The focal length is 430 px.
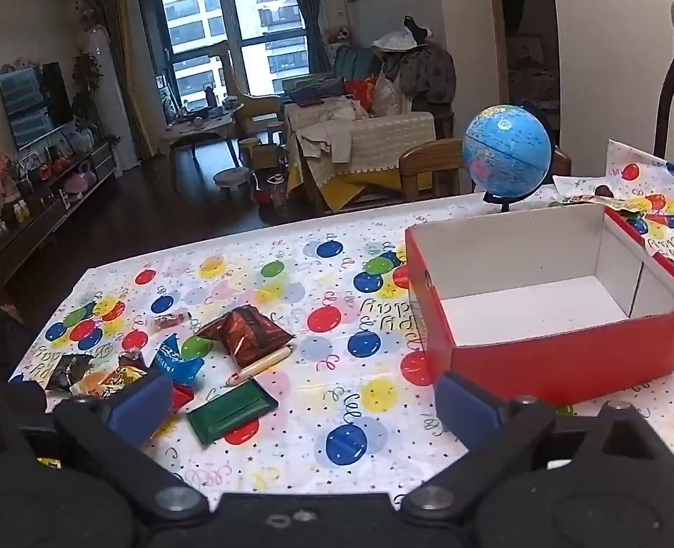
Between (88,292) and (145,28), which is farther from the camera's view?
(145,28)

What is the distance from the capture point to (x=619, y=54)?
841 millimetres

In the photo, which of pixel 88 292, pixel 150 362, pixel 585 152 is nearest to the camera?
pixel 150 362

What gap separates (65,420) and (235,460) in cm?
33.5

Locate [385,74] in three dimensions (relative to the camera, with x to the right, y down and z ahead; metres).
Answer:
(0.292, -1.133, 2.275)

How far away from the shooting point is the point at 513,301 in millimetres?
514

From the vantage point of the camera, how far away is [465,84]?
81.81 inches

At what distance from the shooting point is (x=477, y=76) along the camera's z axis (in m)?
2.059

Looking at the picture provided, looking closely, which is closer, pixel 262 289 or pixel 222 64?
pixel 262 289

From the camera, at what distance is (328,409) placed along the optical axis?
0.412 m

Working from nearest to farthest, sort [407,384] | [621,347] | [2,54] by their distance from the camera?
[621,347] < [407,384] < [2,54]

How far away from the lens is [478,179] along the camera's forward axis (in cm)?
59.8

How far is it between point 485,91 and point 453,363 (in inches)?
86.50

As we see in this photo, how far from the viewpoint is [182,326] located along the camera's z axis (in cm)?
56.0

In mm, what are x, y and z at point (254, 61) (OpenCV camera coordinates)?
(-923, -2451, 4473)

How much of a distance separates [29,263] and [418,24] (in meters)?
3.107

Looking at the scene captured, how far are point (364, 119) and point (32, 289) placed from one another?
7.425ft

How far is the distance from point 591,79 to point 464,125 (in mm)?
1220

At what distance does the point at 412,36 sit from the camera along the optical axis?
2.057m

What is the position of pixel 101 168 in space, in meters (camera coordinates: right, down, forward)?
(-2.343, -1.063, 3.770)

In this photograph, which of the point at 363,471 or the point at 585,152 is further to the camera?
the point at 585,152

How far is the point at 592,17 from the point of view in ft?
2.890

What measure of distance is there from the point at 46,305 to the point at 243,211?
140.2cm
